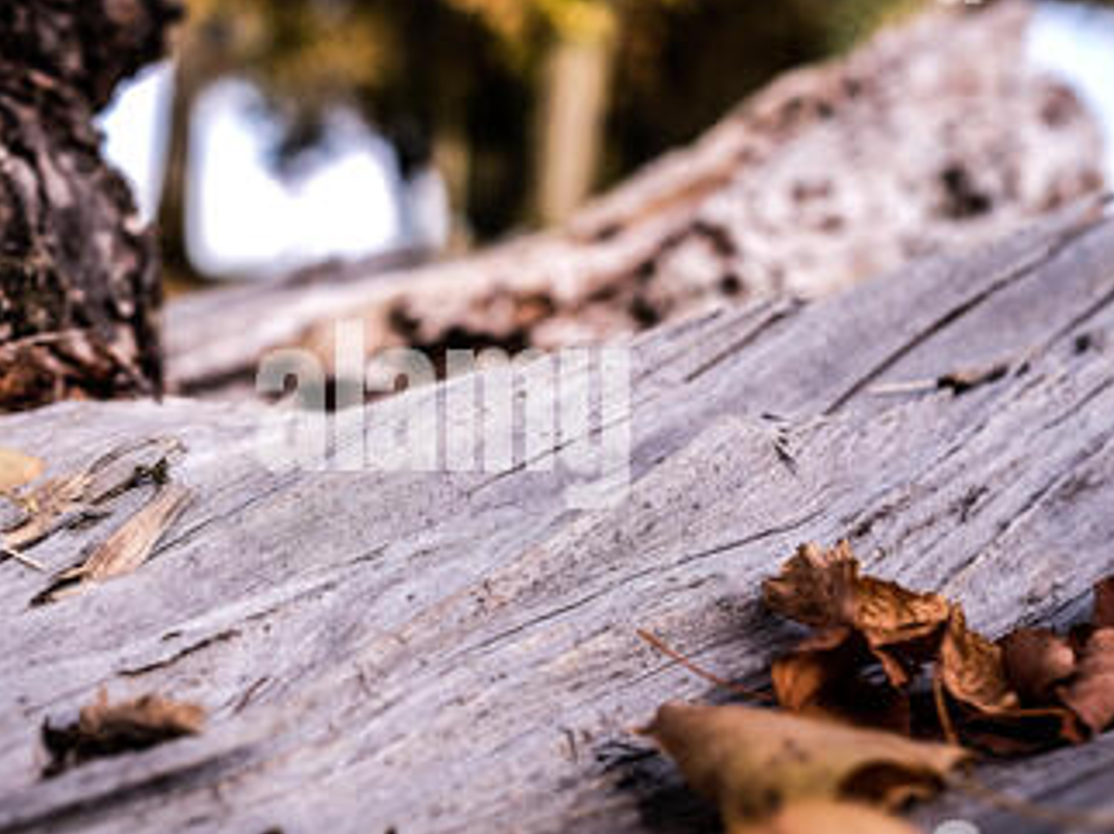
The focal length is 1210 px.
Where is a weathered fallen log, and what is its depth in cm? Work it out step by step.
Position in the image: (721, 209)
Endpoints: (167, 375), (1081, 105)
Apparent size = sqrt((1081 - 167)**2 + (375 - 105)**2) = 953 px
Real size ~ 54.5 cm
Distance from the camera = focal length * real size / apparent size = 1210 * 54.5 / 953 = 69.2 cm
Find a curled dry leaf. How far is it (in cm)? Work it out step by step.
Position in the image: (793, 759)
Endpoints: (645, 731), (949, 773)
Apparent size = sqrt((949 - 645)**2 + (773 - 731)**2) = 307 px
Real size ~ 5.9 cm
Distance from the camera = focal length * real size / apparent size = 1210 * 5.9 / 307 = 23.3 cm
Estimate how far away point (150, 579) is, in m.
0.294
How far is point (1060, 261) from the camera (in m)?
0.416
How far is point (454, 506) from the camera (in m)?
0.318
